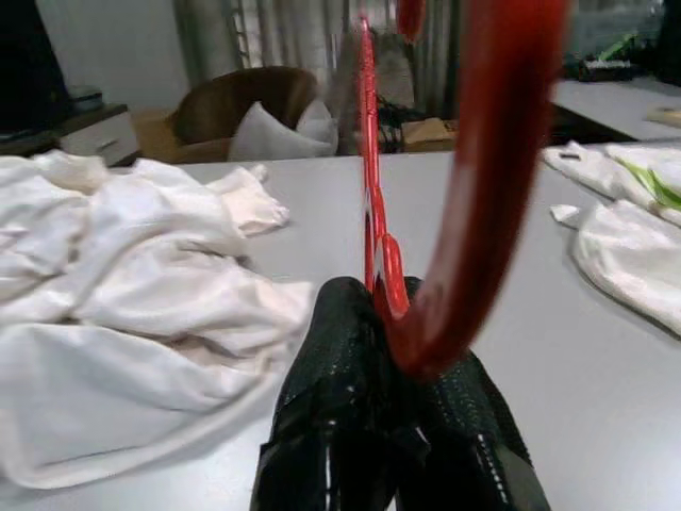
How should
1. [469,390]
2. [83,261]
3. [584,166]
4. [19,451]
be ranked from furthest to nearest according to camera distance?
1. [584,166]
2. [83,261]
3. [19,451]
4. [469,390]

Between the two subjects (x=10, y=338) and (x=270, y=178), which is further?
(x=270, y=178)

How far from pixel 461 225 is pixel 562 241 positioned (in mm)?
445

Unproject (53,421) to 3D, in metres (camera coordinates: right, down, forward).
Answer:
(-0.170, 0.100, 0.251)

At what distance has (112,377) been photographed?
0.25m

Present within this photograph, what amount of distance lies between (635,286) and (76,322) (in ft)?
1.40

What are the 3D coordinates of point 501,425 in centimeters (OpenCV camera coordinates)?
(2.3, 2.5, 6.2)

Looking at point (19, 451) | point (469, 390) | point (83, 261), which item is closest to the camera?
point (469, 390)

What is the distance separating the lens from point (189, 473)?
0.774 ft

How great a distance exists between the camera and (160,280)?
30.6cm

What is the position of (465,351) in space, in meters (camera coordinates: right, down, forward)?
(0.018, 0.015, 0.064)

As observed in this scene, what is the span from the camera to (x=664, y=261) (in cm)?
38.3

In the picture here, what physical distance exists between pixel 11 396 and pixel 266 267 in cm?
22.5

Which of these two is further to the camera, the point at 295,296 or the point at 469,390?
the point at 295,296

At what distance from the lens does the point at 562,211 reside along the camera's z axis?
0.51m

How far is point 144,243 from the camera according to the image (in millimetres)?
333

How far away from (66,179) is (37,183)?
0.073ft

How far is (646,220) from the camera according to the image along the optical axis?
45.0cm

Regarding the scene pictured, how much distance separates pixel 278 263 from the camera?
436 millimetres

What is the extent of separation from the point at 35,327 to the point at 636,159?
73.6 centimetres

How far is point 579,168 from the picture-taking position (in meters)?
0.61

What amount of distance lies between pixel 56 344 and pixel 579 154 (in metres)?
0.71

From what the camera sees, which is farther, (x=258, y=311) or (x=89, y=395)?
(x=258, y=311)
